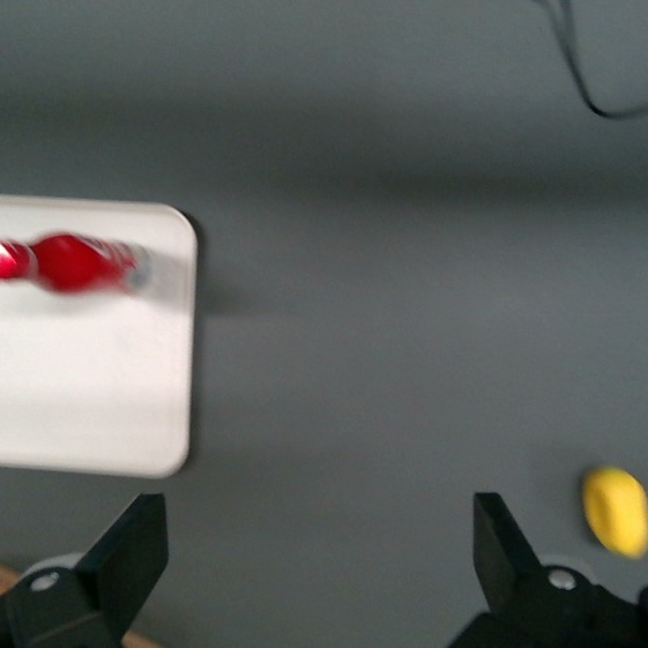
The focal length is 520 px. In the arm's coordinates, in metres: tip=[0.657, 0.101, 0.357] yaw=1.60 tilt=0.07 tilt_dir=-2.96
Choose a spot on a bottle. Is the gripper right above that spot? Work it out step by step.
Bottle: at (65, 262)
Going straight down, the gripper lands at: (343, 358)
Offset right in the image ≈ -0.201 m
Offset up in the image ≈ 0.092 m
Image right, in the arm's axes = (cos(yaw), sin(yaw)) = (cos(1.60), sin(1.60)) = (-0.029, 1.000)
Image up, in the arm's axes = (-sin(yaw), cos(yaw)) = (-1.000, -0.029)
Move = offset right * image right + offset up * image up = -0.201 * (-0.029, 1.000) + 0.092 * (-1.000, -0.029) = (-0.086, -0.204) m
New position = tip + move = (0.657, 0.101) + (-0.086, -0.204) = (0.571, -0.103) m
Length of the move = sqrt((-0.086)^2 + (-0.204)^2) = 0.221 m
Lined up (within 0.02 m)? 0.221 >= 0.02, so no
